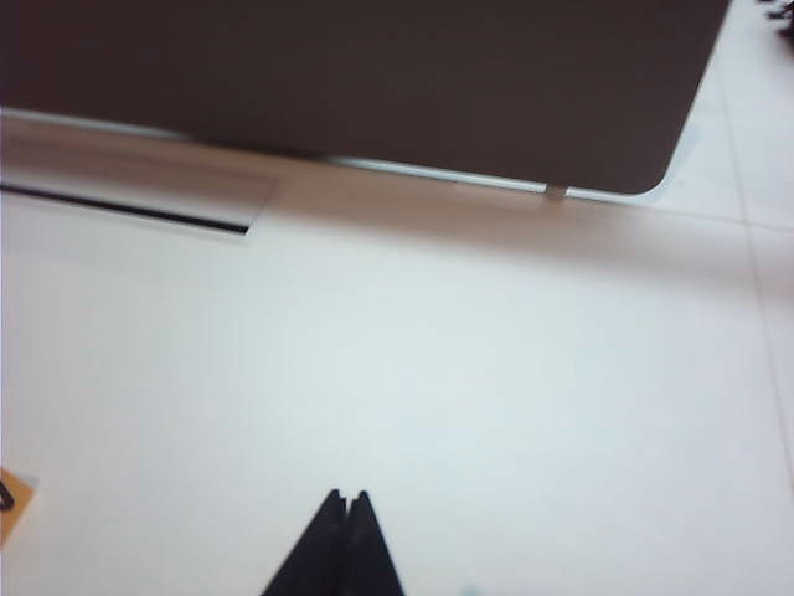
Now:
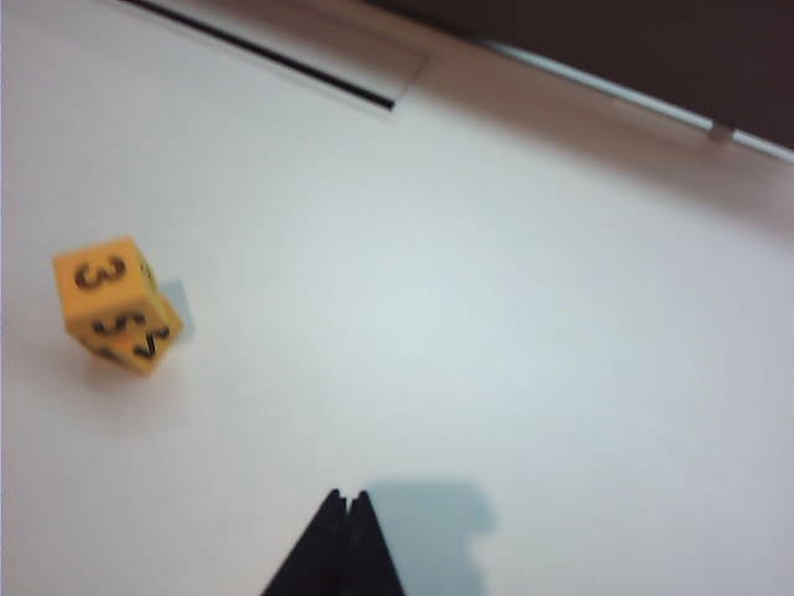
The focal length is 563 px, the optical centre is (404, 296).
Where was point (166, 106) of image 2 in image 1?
[24, 276]
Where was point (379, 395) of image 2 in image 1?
[246, 517]
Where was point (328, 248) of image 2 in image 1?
[187, 377]
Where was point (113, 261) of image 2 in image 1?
out of view
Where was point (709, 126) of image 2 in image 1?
[543, 189]
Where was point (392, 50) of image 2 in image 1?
[244, 182]
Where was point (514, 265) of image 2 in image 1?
[376, 352]
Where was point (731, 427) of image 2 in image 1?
[611, 466]
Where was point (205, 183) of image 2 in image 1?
[61, 340]
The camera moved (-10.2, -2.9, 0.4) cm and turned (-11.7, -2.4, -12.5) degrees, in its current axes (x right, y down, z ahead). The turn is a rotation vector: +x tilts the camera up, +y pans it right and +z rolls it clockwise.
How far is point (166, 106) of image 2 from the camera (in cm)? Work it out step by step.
In image 1: (24, 276)
Lens distortion: small
Without the rotation = (24, 276) rotated by (11.7, 2.4, 12.5) degrees = (68, 79)
Disparity in x = 68 − 166 = -98 px
Pixels from centre = 68 − 404 = -336 px
Depth = (focal length × move right − pixels from centre × move ahead) ÷ disparity = (563 × (-10.2) − (-336) × 0.4) ÷ (-98) = (-5742.6 − (-134.4)) ÷ (-98) = -5608.2 ÷ (-98) = 57.2 cm
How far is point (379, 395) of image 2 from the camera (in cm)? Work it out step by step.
In image 1: (246, 517)
Lens distortion: small
Without the rotation = (246, 517) rotated by (11.7, 2.4, 12.5) degrees = (249, 358)
Disparity in x = 249 − 379 = -130 px
Pixels from centre = 249 − 404 = -155 px
Depth = (focal length × move right − pixels from centre × move ahead) ÷ disparity = (563 × (-10.2) − (-155) × 0.4) ÷ (-130) = (-5742.6 − (-62)) ÷ (-130) = -5680.6 ÷ (-130) = 43.7 cm
